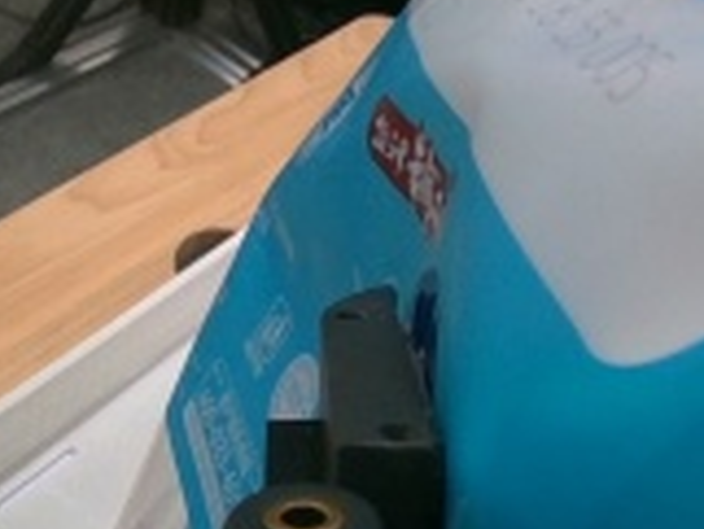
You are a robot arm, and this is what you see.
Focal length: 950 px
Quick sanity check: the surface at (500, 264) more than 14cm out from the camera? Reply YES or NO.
NO
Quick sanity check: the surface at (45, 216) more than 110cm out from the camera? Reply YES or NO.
NO
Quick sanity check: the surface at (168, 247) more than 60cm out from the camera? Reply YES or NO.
NO
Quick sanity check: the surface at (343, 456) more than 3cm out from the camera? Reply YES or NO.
YES
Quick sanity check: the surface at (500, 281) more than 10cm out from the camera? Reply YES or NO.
NO
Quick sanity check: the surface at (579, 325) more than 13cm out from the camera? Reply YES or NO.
NO
